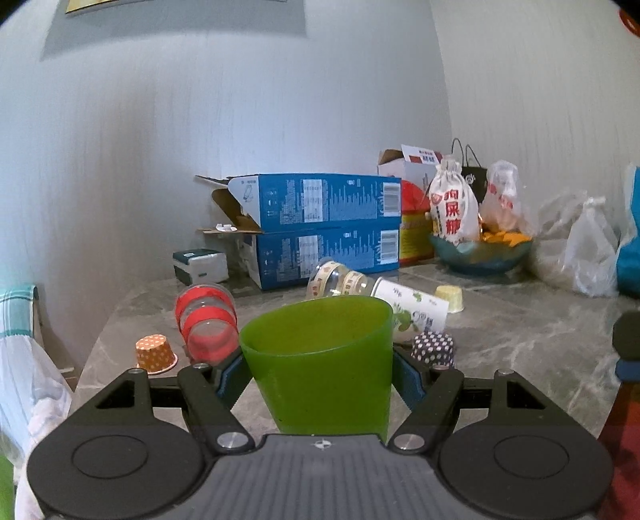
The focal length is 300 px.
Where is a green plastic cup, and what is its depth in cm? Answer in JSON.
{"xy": [319, 358], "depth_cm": 10.5}
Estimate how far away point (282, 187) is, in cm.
47.2
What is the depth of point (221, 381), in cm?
10.5
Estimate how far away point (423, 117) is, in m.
0.893
